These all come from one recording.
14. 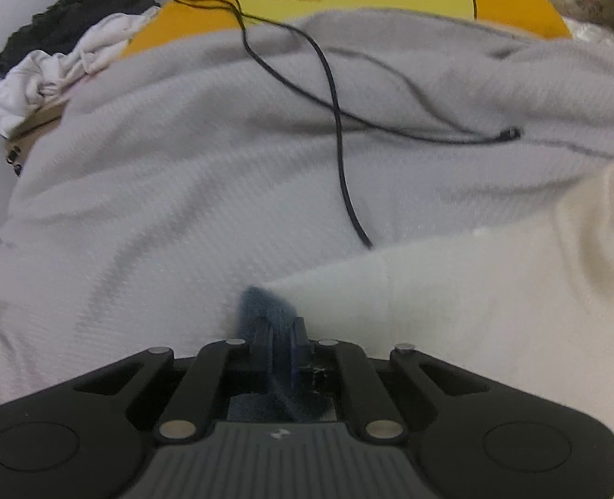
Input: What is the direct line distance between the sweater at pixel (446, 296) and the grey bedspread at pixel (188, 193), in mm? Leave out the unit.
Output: 196
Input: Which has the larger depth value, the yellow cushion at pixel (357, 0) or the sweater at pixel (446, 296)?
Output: yellow cushion
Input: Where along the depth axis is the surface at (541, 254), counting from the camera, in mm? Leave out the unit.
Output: 179
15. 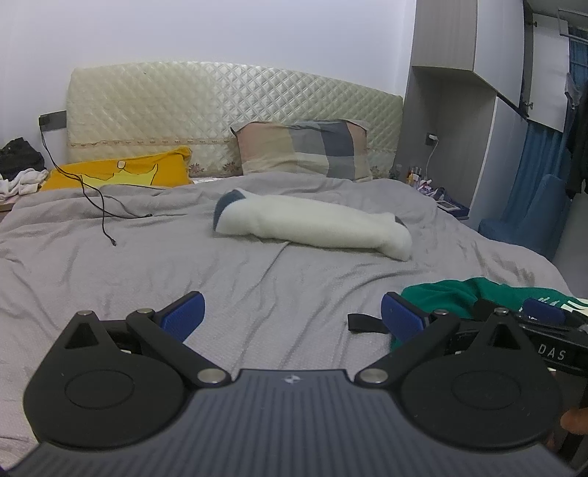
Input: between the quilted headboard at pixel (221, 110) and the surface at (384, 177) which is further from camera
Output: surface at (384, 177)
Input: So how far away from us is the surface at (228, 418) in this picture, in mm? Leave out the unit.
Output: 47
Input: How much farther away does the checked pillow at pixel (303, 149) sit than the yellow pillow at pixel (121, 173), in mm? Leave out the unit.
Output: 317
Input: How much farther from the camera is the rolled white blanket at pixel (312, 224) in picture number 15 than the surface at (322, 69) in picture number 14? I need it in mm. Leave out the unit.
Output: 430
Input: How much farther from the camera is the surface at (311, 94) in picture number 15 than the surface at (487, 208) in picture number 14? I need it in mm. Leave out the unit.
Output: 1045
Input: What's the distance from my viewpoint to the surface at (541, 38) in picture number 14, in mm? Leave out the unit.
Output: 271
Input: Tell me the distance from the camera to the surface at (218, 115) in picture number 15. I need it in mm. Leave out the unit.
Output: 1171
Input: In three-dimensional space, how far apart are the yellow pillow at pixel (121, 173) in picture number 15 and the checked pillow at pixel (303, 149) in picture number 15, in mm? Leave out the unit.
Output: 795
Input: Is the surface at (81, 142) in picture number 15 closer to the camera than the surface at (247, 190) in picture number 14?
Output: No
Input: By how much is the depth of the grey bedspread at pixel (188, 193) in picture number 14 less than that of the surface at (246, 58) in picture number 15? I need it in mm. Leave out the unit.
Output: 905
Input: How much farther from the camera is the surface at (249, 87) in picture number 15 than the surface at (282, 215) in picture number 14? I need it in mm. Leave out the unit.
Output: 920
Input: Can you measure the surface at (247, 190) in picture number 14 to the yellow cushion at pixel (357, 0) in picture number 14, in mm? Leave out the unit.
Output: 282
